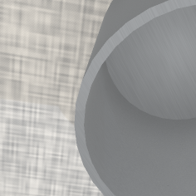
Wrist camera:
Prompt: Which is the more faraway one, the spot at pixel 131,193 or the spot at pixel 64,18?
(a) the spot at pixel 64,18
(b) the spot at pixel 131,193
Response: (a)

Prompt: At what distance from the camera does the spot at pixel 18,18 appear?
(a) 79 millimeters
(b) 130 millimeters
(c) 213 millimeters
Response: (c)

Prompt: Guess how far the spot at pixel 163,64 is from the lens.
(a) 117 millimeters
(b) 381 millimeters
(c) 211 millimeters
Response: (c)

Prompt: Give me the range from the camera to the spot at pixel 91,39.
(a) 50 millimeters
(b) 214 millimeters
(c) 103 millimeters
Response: (b)

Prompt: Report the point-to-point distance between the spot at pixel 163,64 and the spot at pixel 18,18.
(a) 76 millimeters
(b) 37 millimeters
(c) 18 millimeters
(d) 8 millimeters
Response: (a)

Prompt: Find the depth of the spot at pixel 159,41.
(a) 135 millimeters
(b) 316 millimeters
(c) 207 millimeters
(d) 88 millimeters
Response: (c)

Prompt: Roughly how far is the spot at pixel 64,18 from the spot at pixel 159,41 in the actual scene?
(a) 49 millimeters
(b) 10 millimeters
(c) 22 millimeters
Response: (a)

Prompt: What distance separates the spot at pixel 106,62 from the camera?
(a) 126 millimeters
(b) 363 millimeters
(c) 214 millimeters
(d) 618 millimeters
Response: (c)

